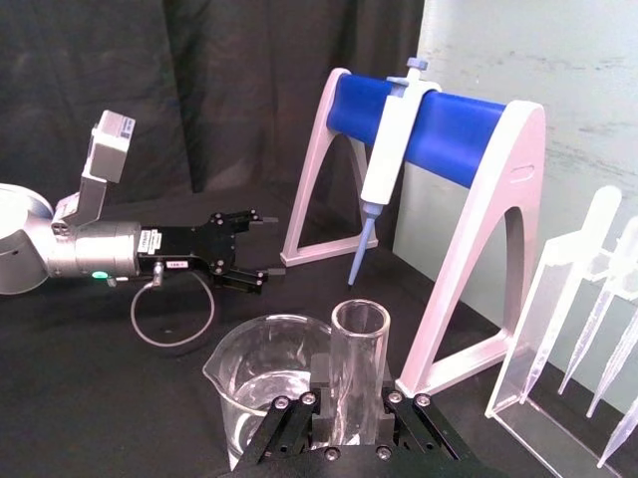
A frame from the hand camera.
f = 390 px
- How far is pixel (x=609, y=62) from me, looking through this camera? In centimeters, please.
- That's 56.4 centimeters.
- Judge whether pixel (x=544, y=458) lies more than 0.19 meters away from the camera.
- yes
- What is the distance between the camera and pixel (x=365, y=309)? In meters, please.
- Pixel (x=365, y=309) sits about 0.141 meters away.
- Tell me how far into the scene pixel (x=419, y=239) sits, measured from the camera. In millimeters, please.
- Estimated at 1023 millimeters.
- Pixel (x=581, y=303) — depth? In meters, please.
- Estimated at 0.697 meters.
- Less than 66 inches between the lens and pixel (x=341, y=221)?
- yes
